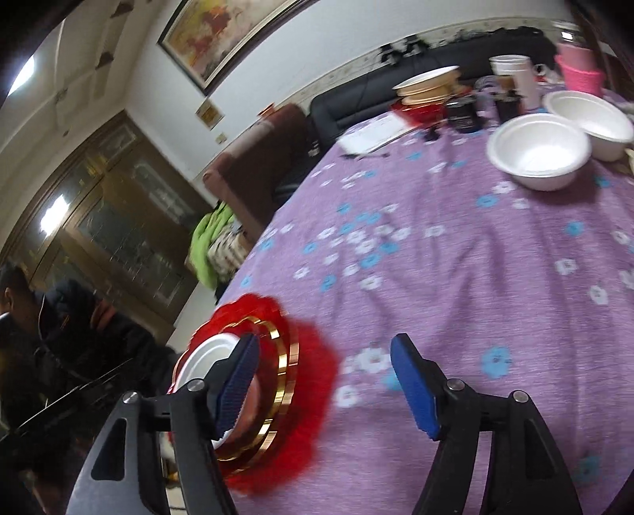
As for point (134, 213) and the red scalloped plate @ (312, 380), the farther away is point (134, 213).
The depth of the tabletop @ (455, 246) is 0.203 m.
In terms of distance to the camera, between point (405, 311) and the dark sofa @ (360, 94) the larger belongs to the dark sofa @ (360, 94).
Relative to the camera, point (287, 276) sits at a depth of 0.323 m.
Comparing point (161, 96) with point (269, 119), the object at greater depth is point (161, 96).
